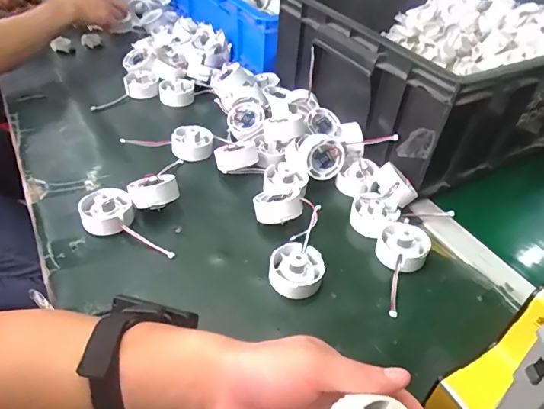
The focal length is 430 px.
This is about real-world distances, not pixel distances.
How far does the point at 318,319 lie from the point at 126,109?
471mm

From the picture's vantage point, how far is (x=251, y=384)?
273 mm

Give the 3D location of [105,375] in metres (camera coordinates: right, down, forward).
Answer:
(-0.111, 0.114, 0.287)

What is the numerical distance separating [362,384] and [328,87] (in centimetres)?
48.9

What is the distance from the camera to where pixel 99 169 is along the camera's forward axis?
56.5 centimetres

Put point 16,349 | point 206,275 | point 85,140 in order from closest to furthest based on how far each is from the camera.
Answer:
point 16,349 < point 206,275 < point 85,140

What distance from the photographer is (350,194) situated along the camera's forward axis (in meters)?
0.558

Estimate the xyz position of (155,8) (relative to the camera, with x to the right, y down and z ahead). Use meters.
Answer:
(-0.249, -0.420, 0.926)

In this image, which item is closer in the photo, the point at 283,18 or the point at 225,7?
the point at 283,18

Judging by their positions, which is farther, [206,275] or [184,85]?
[184,85]

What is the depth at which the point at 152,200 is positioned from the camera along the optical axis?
47.8 centimetres

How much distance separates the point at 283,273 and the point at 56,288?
0.727 feet

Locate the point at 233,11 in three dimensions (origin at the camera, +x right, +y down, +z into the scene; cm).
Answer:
(-6.7, -33.6, 75.4)

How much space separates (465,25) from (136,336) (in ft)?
2.313

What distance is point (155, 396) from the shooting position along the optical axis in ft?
0.950

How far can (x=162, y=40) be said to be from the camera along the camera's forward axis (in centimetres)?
83.0

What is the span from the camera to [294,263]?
16.96 inches

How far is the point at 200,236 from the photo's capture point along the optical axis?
0.484 m

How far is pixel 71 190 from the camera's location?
515mm

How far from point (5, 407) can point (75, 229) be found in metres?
0.217

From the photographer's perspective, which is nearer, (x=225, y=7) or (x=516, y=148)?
(x=516, y=148)

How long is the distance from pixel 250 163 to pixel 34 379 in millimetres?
336

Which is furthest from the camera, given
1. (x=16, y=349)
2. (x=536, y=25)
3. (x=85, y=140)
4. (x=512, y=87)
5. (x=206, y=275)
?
(x=536, y=25)
